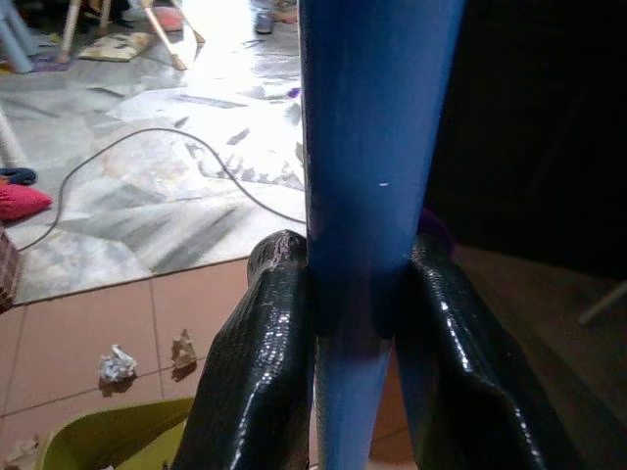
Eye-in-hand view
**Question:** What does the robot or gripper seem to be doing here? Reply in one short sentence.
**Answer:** It seems to be holding a blue, pole-like object upright between two black fingers.

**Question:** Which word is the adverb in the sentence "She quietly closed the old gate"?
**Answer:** Quietly

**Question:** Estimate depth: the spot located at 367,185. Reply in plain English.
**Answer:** That's 0.067m.

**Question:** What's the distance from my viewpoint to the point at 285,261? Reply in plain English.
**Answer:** It's roughly 0.081m from the lens.

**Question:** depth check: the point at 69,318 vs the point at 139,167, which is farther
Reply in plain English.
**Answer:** The point at 139,167 lies farther out.

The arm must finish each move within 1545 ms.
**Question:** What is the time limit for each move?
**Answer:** 1545 ms

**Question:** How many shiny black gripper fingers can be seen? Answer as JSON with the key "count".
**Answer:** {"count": 2}

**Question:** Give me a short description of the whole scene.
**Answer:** Two shiny black fingers are on either side of a long blue object in the middle of the view. Behind it is a floor with reddish-brown tiles and a grey and white marbled area, with a thin cable and some crumpled scraps lying on it. The right side is mostly dark, and part of a yellow-green container shows at the bottom left.

